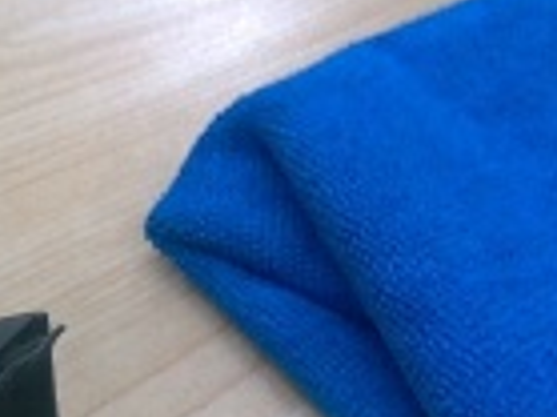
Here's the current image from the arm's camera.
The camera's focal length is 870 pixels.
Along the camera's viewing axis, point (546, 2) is 19.1cm out.
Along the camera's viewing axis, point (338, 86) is 16.4cm out.
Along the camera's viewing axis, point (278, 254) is 15.3cm out.
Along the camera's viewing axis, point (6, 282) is 17.0cm out.
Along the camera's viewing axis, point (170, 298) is 16.7cm out.
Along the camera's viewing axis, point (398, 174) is 14.6cm out.
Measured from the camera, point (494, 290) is 12.9cm away.
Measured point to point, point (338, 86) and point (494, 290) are 5.4cm apart.
